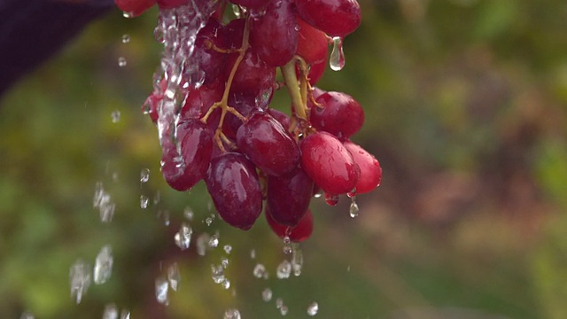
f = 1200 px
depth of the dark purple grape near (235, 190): 36.4 centimetres.
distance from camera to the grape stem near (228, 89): 36.7 centimetres.
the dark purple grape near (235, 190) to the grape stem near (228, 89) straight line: 3.1 centimetres.
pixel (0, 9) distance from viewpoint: 50.8 centimetres.
